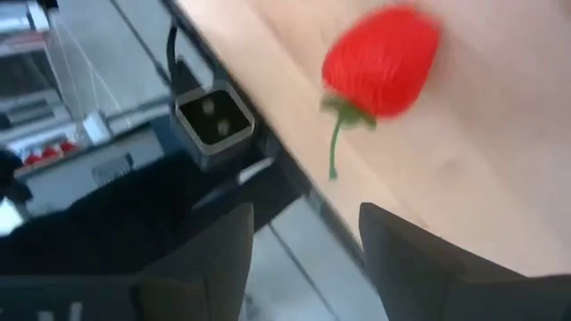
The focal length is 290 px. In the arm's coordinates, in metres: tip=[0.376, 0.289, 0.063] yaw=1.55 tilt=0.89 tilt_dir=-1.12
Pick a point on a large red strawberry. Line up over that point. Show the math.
Large red strawberry: at (379, 58)
Going straight down, the gripper lands at: (401, 142)
Gap right in the image ≈ -0.009 m
Gap up in the image ≈ 0.045 m
Image right, in the arm's axes = (cos(yaw), sin(yaw)) = (cos(1.55), sin(1.55)) = (0.021, 1.000)
Image up, in the arm's axes = (-sin(yaw), cos(yaw)) = (-1.000, 0.021)
Move = gap right · image right + gap up · image up = -0.009 · (0.021, 1.000) + 0.045 · (-1.000, 0.021) = (-0.045, -0.008) m
Goal = tip + move = (0.376, 0.289) + (-0.045, -0.008) = (0.331, 0.281) m
Length of the move = √((-0.045)² + (-0.008)²) = 0.046 m
Lined up before moving (within 0.02 m)? 0.046 ≥ 0.02, so no
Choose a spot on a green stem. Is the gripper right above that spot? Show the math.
Green stem: at (340, 117)
Going straight down, the gripper lands at: (401, 142)
Gap right in the image ≈ -0.016 m
Gap up in the image ≈ 0.021 m
Image right, in the arm's axes = (cos(yaw), sin(yaw)) = (cos(1.55), sin(1.55)) = (0.021, 1.000)
Image up, in the arm's axes = (-sin(yaw), cos(yaw)) = (-1.000, 0.021)
Move = gap right · image right + gap up · image up = -0.016 · (0.021, 1.000) + 0.021 · (-1.000, 0.021) = (-0.021, -0.016) m
Goal = tip + move = (0.376, 0.289) + (-0.021, -0.016) = (0.355, 0.273) m
Length of the move = √((-0.021)² + (-0.016)²) = 0.026 m
Lined up (within 0.02 m)? 0.026 ≥ 0.02, so no
